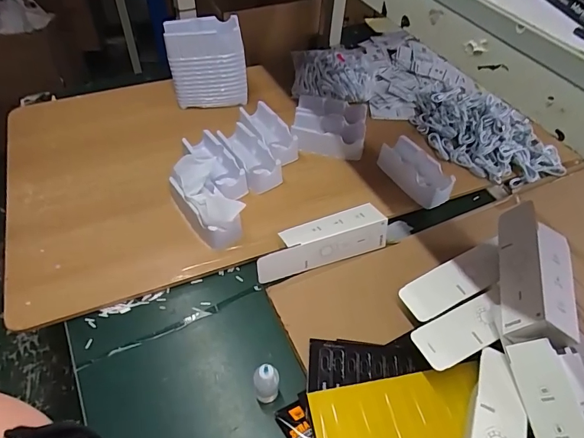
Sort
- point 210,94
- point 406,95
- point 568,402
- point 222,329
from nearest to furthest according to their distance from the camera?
point 568,402, point 222,329, point 210,94, point 406,95

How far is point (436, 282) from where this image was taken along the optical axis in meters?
0.648

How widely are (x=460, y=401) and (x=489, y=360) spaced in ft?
0.241

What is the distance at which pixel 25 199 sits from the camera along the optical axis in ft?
2.549

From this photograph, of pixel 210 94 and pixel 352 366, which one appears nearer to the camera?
pixel 352 366

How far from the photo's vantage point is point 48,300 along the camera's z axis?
664mm

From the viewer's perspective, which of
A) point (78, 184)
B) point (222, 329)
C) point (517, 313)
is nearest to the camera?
point (517, 313)

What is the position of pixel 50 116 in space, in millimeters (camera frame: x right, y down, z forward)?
(-550, -232, 941)

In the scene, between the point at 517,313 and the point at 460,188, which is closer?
the point at 517,313

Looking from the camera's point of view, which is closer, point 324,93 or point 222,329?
point 222,329

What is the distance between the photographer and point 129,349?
2.079 ft

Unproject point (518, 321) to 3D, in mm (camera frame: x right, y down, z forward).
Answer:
(297, 135, 543)

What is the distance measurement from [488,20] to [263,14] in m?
0.970

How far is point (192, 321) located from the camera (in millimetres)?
665

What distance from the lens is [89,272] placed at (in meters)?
0.703

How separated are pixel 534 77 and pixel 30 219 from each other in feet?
2.640

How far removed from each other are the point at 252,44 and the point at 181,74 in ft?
1.329

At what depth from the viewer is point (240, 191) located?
81.9 cm

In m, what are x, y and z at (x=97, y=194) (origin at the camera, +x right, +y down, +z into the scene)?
(-0.379, -0.048, 0.808)

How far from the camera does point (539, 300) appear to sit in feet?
1.771

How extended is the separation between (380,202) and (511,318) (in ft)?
1.171

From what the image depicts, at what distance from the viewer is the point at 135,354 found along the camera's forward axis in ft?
2.068

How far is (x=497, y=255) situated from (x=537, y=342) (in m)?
0.168
